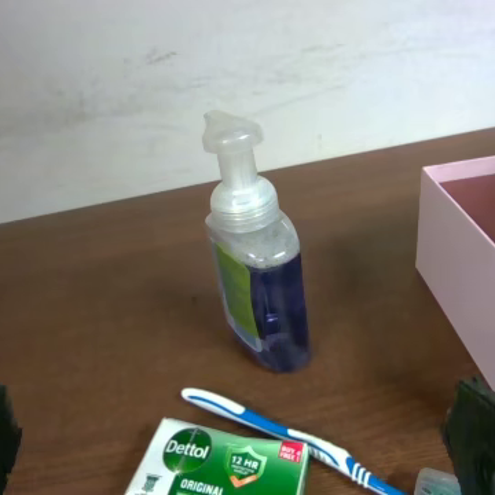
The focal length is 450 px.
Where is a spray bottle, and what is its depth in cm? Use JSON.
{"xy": [253, 235], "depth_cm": 26.0}
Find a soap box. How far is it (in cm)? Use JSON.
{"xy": [201, 461], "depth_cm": 23.5}
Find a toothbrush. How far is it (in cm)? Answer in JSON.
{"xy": [204, 399], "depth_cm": 29.6}
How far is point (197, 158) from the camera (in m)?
0.611
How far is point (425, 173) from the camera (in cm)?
34.0
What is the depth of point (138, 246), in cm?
51.1
